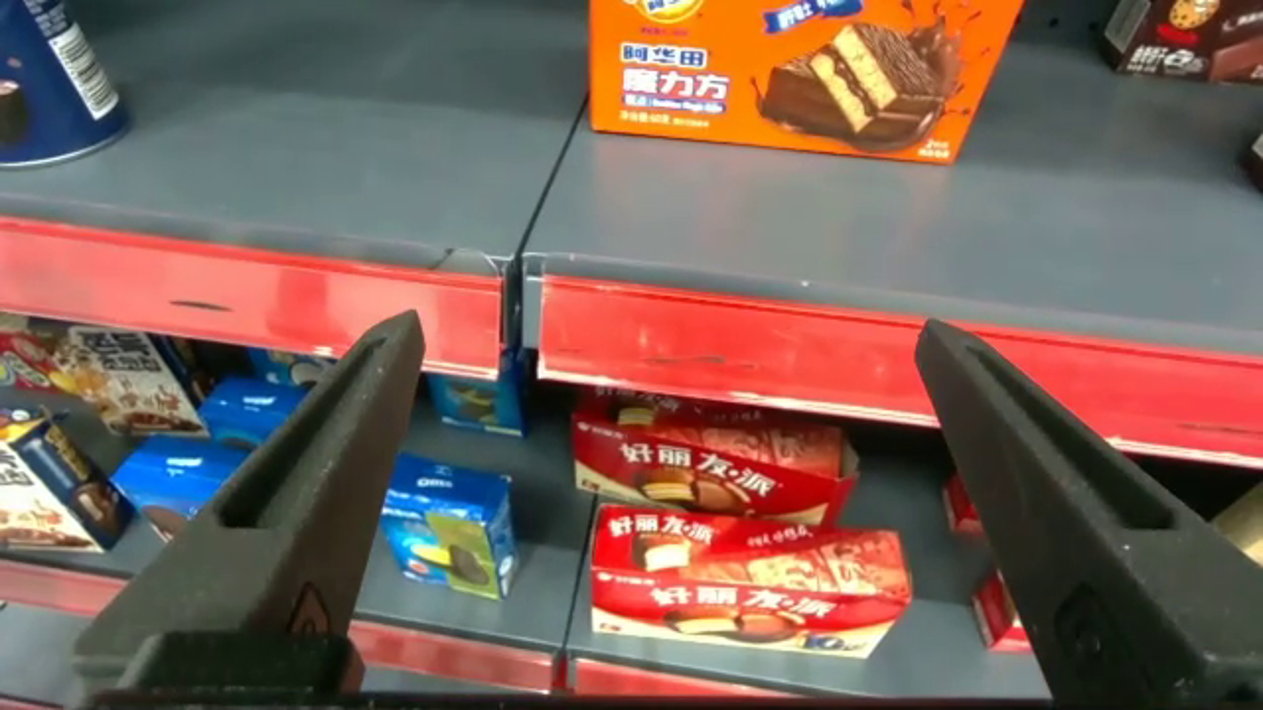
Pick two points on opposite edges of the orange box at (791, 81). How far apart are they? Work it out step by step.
Actual size ≈ 15.3 cm
Edges: (593, 81), (987, 81)
Apparent size = 987 − 593 = 394 px
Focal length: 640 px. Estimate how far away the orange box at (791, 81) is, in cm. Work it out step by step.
Depth = focal length × actual size ÷ apparent size = 640 × 15.3 ÷ 394 = 24.9 cm
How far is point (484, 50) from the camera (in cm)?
34.9
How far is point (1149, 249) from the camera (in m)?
0.228
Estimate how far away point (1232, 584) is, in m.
0.068
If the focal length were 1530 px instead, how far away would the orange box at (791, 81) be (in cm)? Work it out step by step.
Depth = focal length × actual size ÷ apparent size = 1530 × 15.3 ÷ 394 = 59.4 cm
